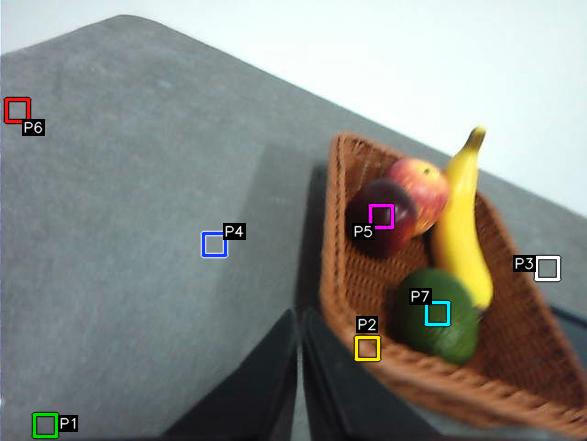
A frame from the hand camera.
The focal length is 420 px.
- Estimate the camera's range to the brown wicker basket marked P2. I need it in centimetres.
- 22.6 cm
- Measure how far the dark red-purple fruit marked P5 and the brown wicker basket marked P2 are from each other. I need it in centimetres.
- 14.8 cm
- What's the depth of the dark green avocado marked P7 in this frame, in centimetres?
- 27.8 cm
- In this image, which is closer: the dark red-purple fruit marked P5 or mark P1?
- Mark P1
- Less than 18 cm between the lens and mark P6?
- No
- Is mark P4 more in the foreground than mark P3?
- Yes
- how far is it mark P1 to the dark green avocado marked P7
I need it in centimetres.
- 22.7 cm
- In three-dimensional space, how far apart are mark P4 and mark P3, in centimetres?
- 45.9 cm
